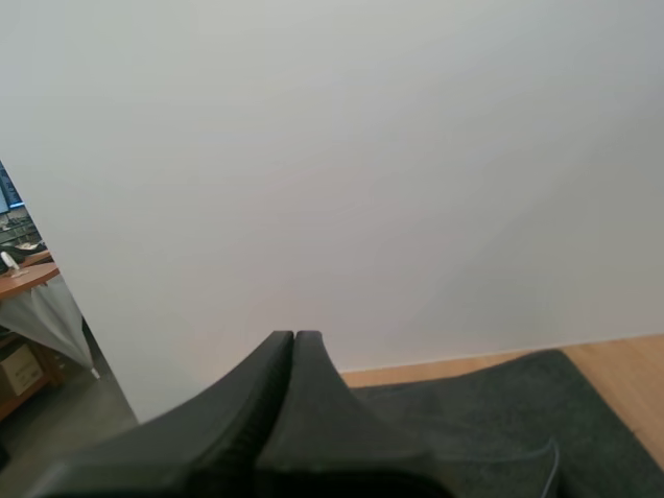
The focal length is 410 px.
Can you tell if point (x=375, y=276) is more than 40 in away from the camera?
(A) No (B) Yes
A
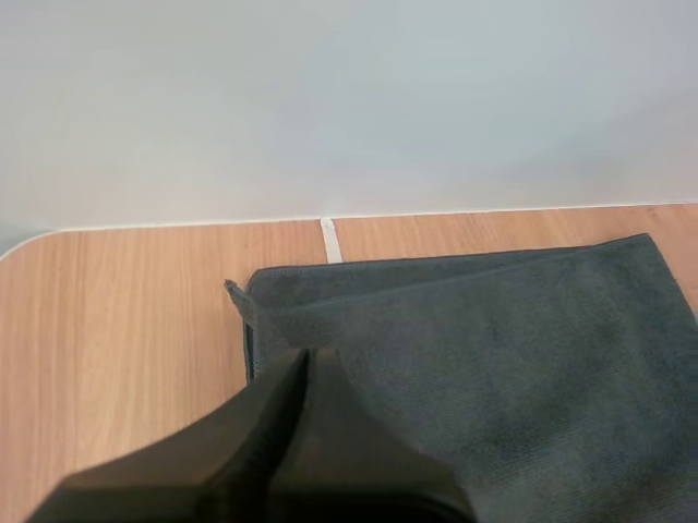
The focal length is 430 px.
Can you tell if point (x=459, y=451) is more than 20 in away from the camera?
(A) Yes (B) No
B
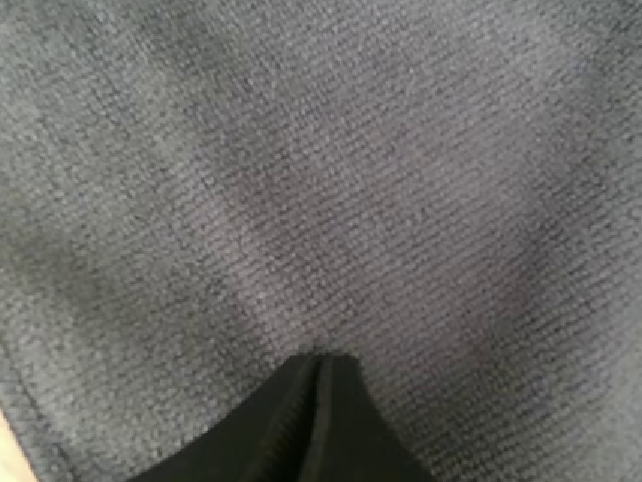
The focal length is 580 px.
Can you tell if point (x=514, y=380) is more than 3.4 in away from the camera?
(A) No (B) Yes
B
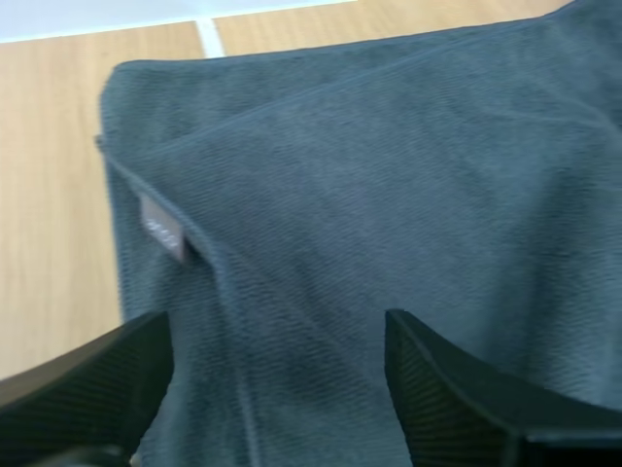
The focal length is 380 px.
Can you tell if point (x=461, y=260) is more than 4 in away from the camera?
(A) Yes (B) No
A
